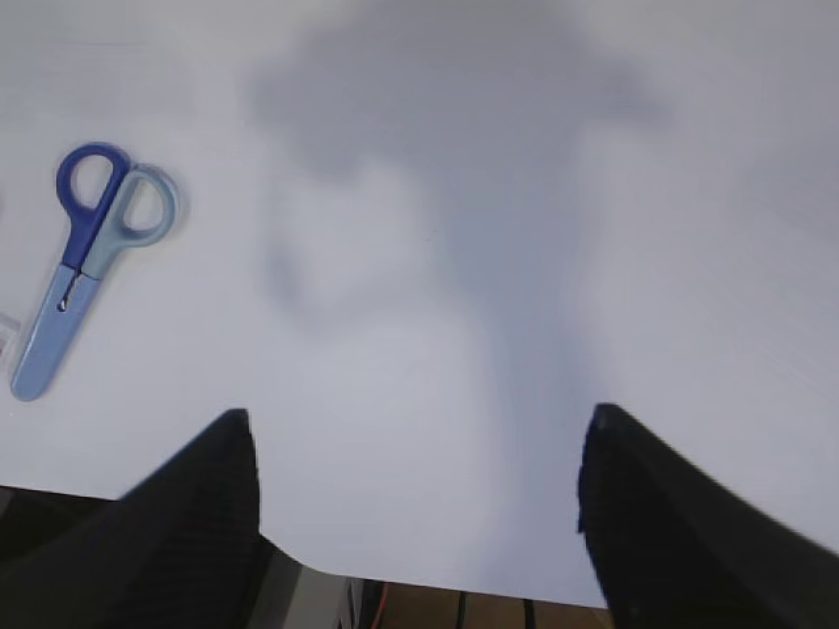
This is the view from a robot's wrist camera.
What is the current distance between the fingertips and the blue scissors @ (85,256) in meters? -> 0.224 meters
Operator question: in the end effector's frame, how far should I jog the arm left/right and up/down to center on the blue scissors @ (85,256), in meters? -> left: 0.142 meters; down: 0.031 meters
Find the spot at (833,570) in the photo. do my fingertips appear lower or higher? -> higher
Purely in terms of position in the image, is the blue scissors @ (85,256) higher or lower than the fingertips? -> higher
